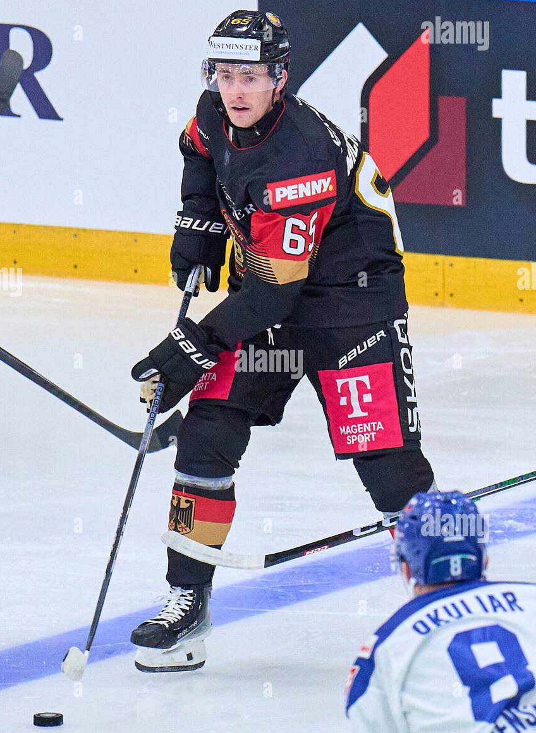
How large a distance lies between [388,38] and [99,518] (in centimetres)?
540

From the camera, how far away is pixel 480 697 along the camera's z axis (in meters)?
3.70

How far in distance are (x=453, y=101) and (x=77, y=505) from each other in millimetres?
5028

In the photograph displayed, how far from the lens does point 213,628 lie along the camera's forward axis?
7074 mm

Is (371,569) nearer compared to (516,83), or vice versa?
(371,569)

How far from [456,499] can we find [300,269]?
2.26 meters

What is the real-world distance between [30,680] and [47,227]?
332 inches

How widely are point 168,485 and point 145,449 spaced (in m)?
2.70

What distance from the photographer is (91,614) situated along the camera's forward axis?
283 inches

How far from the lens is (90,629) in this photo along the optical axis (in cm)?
670

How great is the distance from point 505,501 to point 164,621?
2679 millimetres

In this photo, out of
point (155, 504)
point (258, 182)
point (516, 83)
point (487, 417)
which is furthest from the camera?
point (516, 83)

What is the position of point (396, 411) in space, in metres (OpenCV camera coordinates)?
(0.26, 0.09, 6.45)

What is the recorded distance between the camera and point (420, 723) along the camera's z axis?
375 centimetres

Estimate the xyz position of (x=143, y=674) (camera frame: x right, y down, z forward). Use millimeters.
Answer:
(-254, 627, 6550)

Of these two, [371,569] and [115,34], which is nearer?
[371,569]

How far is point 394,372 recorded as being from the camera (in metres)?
6.52

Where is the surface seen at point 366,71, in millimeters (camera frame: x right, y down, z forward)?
(421, -1256, 13737)

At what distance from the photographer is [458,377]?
11.9 m

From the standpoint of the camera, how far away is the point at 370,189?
6562 millimetres

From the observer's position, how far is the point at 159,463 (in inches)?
388

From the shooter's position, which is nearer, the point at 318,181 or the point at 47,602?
the point at 318,181

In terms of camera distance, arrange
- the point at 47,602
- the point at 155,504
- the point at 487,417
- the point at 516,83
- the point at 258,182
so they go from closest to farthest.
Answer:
the point at 258,182, the point at 47,602, the point at 155,504, the point at 487,417, the point at 516,83
